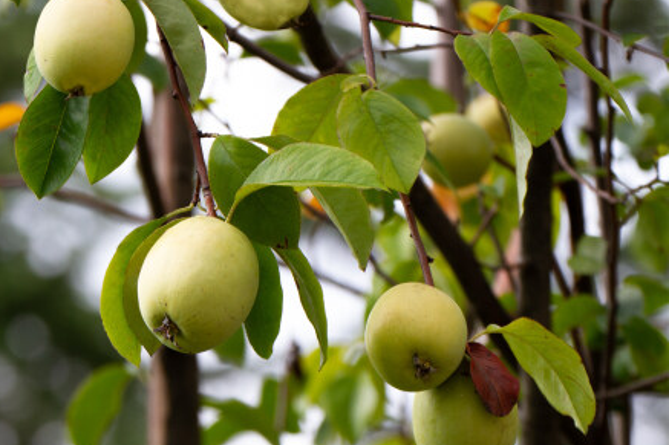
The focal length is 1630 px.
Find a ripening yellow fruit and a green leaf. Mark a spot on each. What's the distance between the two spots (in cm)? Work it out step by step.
Ripening yellow fruit: at (198, 283), depth ≈ 74.8 cm
Green leaf: at (310, 170), depth ≈ 74.0 cm
Offset in the image plane ≈ 7.2 cm
Depth offset = 74.8 - 74.0 = 0.8 cm
Straight-line distance = √(offset in the image plane² + depth offset²) = √(7.2² + 0.8²) = 7.2 cm
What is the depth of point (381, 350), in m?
0.799
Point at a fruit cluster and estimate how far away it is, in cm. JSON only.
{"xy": [437, 378], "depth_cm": 80.5}
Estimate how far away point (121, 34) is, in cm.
78.6
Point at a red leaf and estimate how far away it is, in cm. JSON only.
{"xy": [493, 380], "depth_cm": 80.9}
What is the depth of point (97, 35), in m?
0.772
